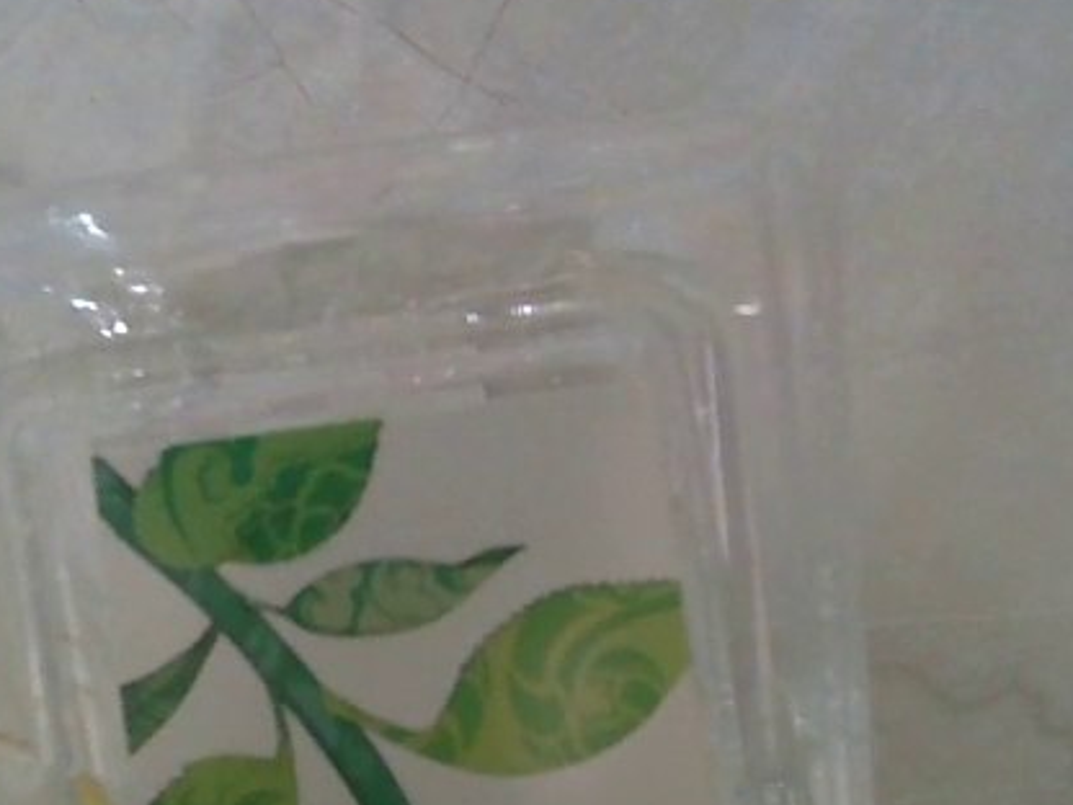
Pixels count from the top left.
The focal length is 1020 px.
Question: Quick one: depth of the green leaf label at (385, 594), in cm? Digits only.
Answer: 6.1

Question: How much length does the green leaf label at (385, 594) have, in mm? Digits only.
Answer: 12

